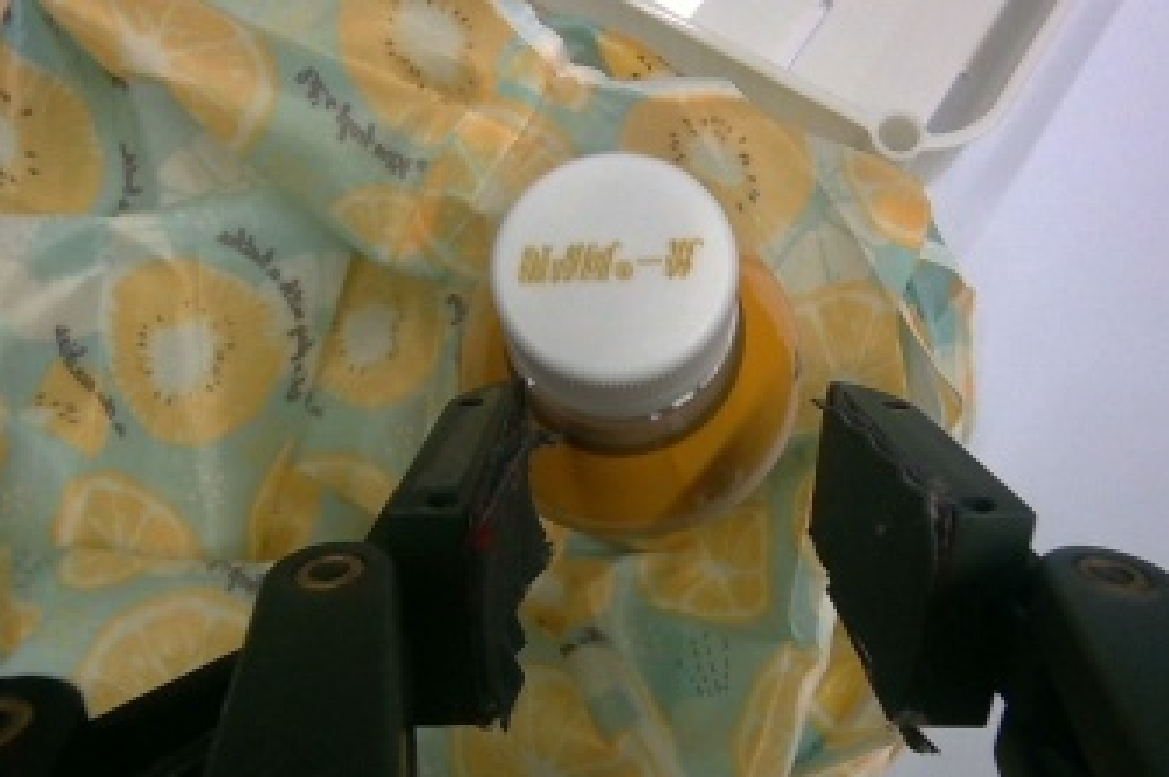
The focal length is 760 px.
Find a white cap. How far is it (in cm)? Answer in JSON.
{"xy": [614, 250], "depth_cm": 9.0}
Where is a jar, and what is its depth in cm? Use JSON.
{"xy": [628, 313], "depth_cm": 8.9}
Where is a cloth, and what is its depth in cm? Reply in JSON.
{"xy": [232, 173], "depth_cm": 19.2}
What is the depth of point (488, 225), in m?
0.195
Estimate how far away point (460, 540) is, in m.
0.075
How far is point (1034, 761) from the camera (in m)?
0.068
